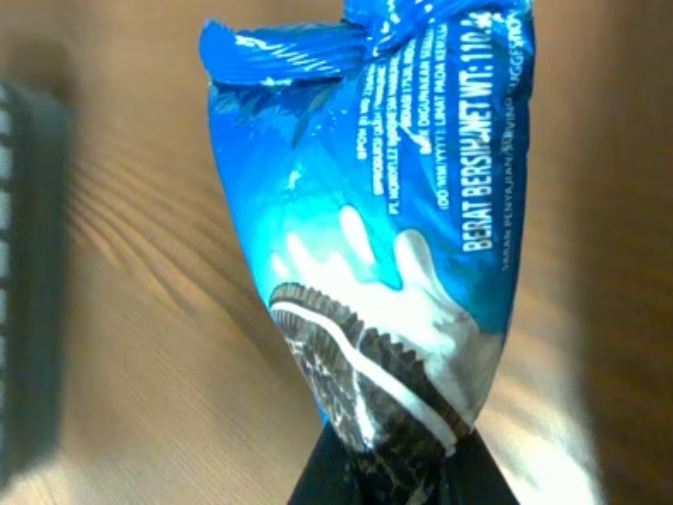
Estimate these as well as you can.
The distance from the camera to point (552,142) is 0.15 m.
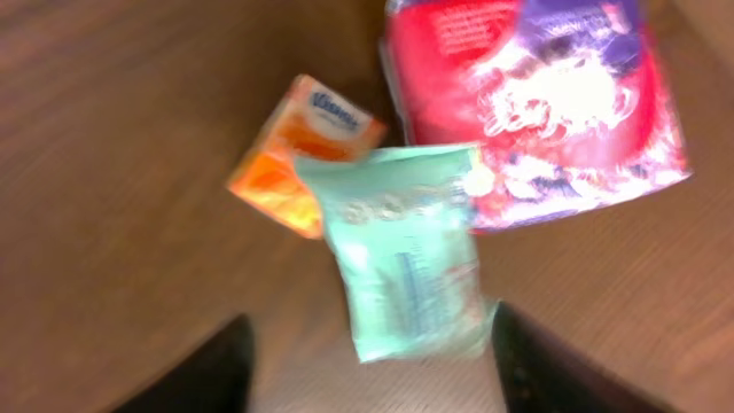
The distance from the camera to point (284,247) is 0.22 m.
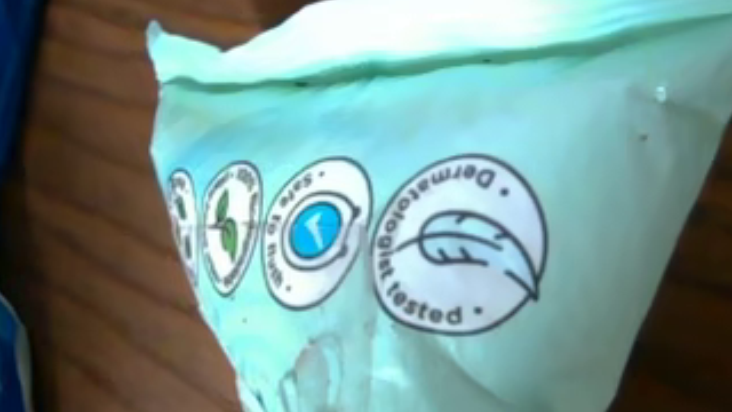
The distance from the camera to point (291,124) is 0.09 m.
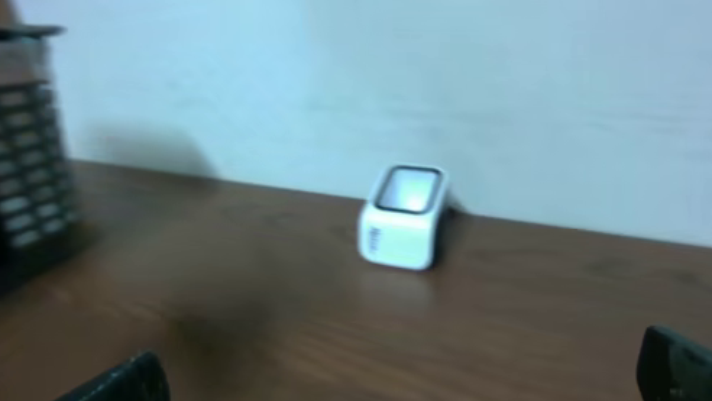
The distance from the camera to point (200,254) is 0.61 m.
